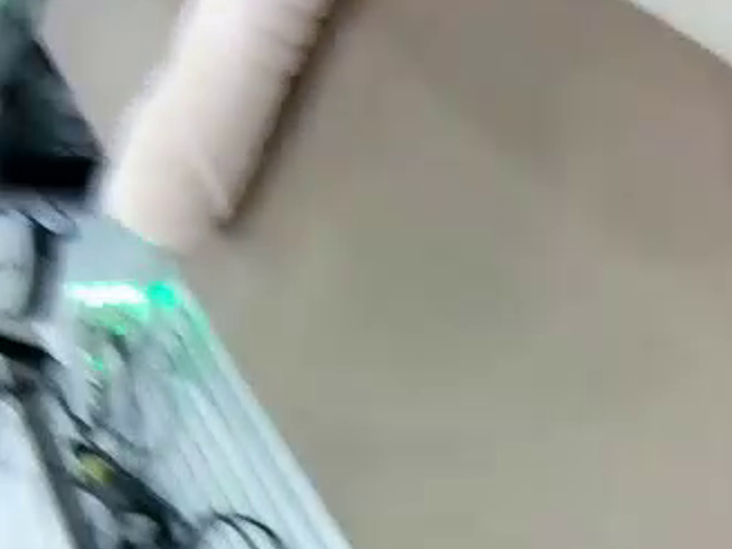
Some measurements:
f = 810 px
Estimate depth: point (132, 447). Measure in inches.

About 36.9 inches.

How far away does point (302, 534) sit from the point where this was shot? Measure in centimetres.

That's 69.1 centimetres.

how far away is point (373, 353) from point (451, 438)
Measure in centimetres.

About 7.0 centimetres.

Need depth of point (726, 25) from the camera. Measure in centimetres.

Looks like 21.5 centimetres.

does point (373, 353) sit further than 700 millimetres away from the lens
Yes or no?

No

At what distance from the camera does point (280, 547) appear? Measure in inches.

Estimated at 28.1 inches.

